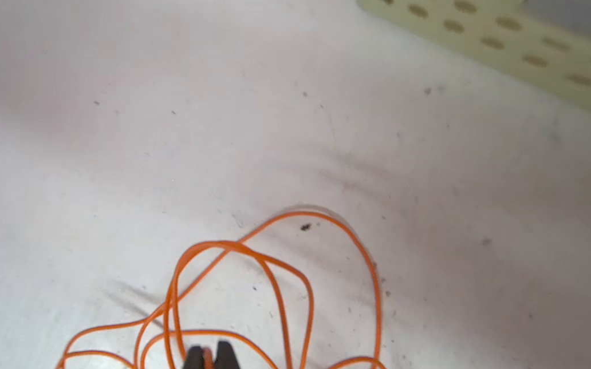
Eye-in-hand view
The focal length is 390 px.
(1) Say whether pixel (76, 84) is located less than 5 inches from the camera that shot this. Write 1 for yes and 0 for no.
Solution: 0
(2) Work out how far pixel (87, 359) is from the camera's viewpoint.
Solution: 7.5 inches
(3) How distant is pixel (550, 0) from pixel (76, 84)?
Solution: 8.6 inches
